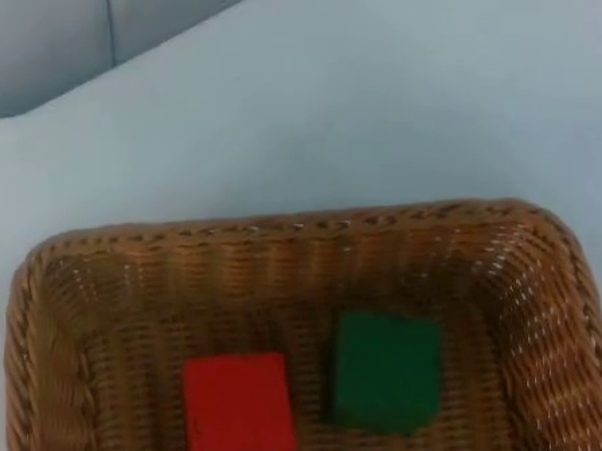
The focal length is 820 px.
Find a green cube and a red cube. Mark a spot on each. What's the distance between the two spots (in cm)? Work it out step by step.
Green cube: at (387, 369), depth ≈ 39.9 cm
Red cube: at (239, 410), depth ≈ 38.6 cm
Offset across the image ≈ 7.4 cm
Depth offset = 39.9 - 38.6 = 1.3 cm
Total distance = √(offset across the image² + depth offset²) = √(7.4² + 1.3²) = 7.5 cm
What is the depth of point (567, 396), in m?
0.42
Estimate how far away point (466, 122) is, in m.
0.53
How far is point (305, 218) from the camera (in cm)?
42.6
